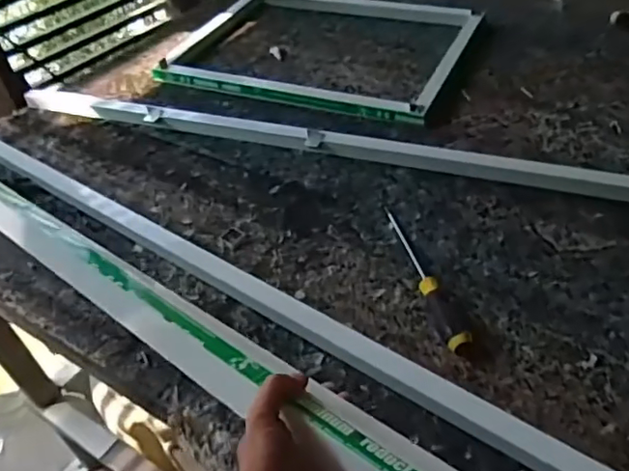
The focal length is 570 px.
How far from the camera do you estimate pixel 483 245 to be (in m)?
0.73

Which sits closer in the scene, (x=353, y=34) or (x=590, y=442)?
(x=590, y=442)

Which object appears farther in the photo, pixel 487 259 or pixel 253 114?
pixel 253 114

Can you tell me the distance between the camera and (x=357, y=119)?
37.67 inches

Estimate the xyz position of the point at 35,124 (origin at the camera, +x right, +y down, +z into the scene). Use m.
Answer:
(-0.508, -0.204, 1.050)

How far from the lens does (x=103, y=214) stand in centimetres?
83.7

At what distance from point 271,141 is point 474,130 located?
1.069 ft

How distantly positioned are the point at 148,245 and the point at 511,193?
19.88 inches

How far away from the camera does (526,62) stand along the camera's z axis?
41.40 inches

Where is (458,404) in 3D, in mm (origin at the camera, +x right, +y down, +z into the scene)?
(140, 164, 557)

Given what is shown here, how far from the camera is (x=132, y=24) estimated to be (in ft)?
7.63

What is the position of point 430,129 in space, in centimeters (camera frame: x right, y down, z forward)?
(18.6, -17.0, 91.0)

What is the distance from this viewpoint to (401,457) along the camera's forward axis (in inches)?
16.93

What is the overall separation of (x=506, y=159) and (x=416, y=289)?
0.937 feet

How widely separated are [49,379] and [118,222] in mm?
688

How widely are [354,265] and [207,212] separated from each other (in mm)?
239

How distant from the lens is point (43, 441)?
1629 millimetres

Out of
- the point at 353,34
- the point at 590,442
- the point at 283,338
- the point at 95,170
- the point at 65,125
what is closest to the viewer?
the point at 590,442

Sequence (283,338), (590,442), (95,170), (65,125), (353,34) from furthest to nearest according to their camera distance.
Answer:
(353,34), (65,125), (95,170), (283,338), (590,442)

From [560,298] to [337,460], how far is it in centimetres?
34.9

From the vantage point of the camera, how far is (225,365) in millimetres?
494

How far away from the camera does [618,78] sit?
3.265 feet

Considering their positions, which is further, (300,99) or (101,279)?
(300,99)
